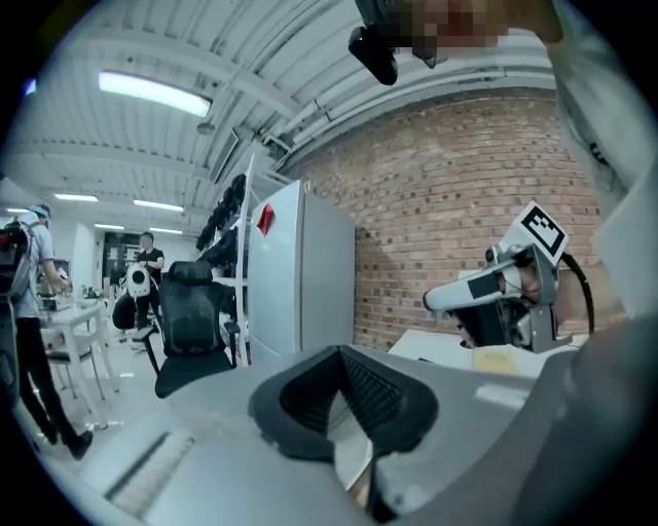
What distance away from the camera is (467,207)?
2.263ft

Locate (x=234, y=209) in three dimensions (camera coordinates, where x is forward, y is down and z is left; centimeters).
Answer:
(107.2, -45.4, 77.0)

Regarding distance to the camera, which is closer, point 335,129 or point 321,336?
point 321,336

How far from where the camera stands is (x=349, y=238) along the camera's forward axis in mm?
1025

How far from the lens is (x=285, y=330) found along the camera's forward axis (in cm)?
67.4

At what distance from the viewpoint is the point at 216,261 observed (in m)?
1.211

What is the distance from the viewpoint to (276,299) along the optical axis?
2.392ft

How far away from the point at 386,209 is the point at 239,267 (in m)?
1.073

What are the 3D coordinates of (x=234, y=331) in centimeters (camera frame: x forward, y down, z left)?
(80.1, 39.3, 58.3)

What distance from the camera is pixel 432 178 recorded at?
2.651ft

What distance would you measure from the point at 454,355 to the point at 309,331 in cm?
67.2

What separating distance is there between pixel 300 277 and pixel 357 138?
1.358 meters

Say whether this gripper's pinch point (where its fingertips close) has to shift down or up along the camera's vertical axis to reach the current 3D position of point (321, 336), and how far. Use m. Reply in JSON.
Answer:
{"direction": "down", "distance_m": 0.325}

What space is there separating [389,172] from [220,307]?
1617mm

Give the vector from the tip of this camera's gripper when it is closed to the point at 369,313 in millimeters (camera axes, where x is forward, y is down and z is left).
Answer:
(942, 286, -257)

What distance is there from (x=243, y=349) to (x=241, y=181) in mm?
1200

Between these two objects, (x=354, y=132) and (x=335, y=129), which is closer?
(x=354, y=132)

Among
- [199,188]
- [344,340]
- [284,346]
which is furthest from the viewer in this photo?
[199,188]

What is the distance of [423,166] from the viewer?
841mm

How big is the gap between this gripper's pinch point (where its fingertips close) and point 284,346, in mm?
698

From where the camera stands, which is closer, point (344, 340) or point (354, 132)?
point (344, 340)

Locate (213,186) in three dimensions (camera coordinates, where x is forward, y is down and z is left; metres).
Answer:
(2.546, -1.658, 2.464)

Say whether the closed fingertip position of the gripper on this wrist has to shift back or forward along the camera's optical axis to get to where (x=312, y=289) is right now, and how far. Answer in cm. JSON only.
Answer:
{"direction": "forward", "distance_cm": 63.6}

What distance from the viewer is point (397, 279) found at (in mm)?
948

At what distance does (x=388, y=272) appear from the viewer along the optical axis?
38.93 inches

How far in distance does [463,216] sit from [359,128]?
3.924 ft

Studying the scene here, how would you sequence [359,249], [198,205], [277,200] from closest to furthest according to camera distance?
[277,200], [359,249], [198,205]
